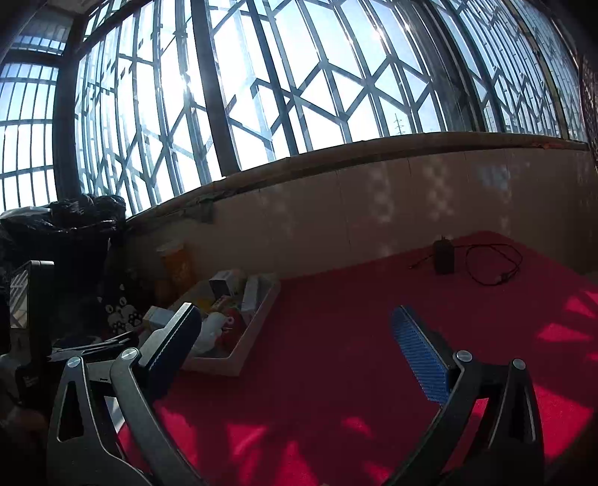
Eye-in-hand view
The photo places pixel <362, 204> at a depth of 0.57 meters.
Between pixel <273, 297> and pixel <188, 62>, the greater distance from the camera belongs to pixel <188, 62>.
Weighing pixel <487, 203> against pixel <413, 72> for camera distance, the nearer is pixel <487, 203>.
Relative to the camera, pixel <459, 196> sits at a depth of 0.53 meters.
